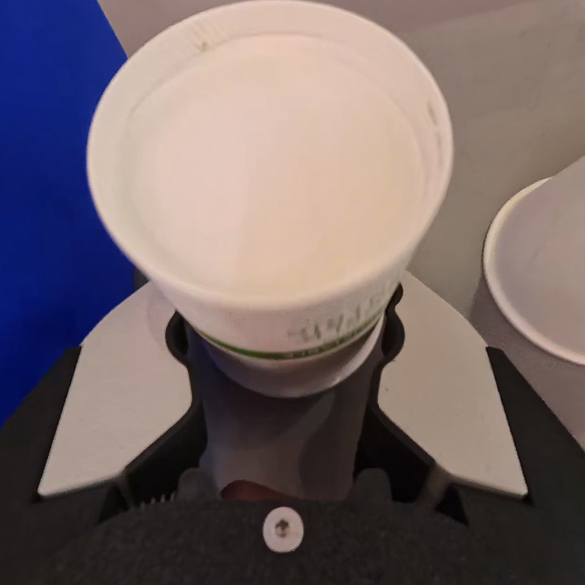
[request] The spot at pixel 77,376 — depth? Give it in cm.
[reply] I'd estimate 7.8 cm.
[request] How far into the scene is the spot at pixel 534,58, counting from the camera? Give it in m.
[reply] The depth is 0.181 m.
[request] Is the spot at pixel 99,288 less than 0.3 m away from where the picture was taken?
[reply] Yes.
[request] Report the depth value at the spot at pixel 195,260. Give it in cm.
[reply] 5.5 cm, roughly.
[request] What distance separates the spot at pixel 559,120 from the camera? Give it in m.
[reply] Close to 0.171 m.
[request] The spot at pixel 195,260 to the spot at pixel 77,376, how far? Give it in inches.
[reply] About 1.9 in, straight-line.
